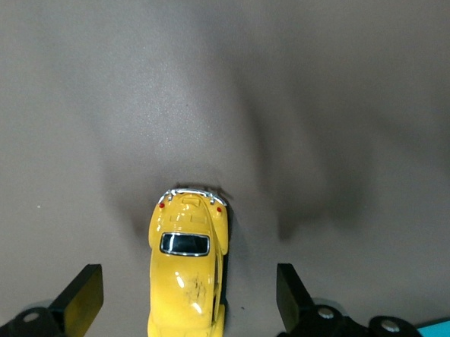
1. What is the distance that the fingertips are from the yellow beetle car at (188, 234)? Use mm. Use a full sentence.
The Euclidean distance from the gripper fingertips to the yellow beetle car at (188, 234) is 26 millimetres.
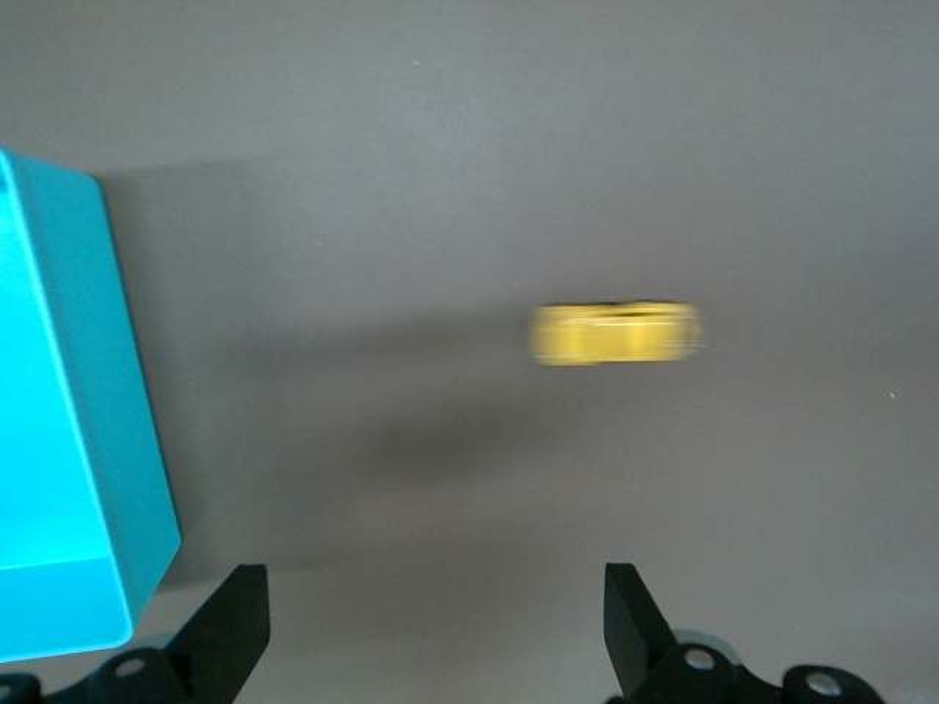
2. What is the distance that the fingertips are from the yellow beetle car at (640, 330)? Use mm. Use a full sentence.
The Euclidean distance from the gripper fingertips to the yellow beetle car at (640, 330) is 329 millimetres.
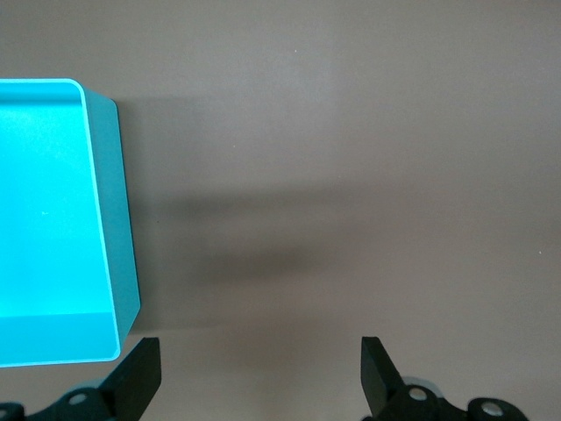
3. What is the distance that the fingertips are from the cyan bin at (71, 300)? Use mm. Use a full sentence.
The Euclidean distance from the gripper fingertips to the cyan bin at (71, 300) is 449 millimetres.
